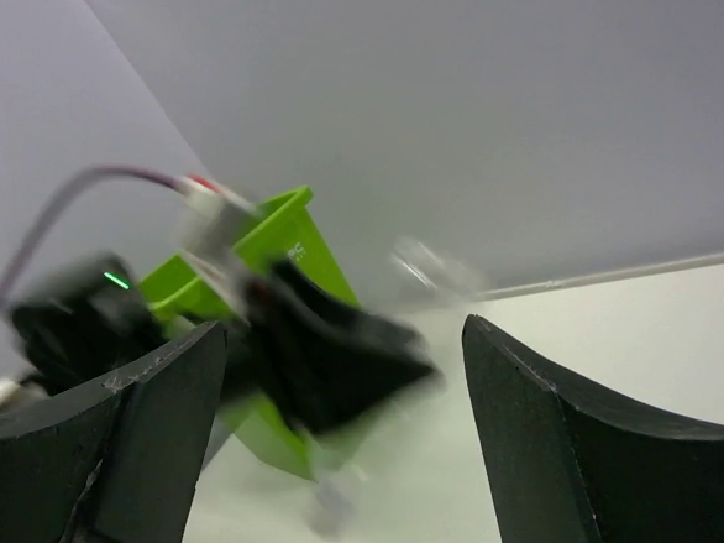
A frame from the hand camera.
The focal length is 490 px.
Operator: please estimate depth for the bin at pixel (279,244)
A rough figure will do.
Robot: 677 millimetres
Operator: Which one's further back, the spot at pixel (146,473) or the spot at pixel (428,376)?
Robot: the spot at pixel (428,376)
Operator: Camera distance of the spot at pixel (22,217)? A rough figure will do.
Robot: 820 millimetres
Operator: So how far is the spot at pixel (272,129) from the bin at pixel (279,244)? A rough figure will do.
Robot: 387 millimetres
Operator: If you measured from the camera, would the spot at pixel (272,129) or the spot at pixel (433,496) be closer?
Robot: the spot at pixel (433,496)
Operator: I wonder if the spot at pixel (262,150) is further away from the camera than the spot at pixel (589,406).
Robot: yes
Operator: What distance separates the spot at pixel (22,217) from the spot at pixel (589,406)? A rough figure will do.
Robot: 969 millimetres
